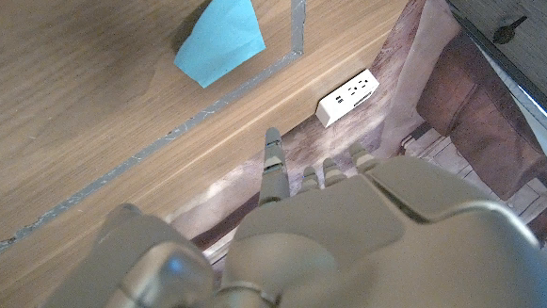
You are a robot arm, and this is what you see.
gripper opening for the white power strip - 2 inches
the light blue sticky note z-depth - 7 inches
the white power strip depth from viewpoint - 19 inches
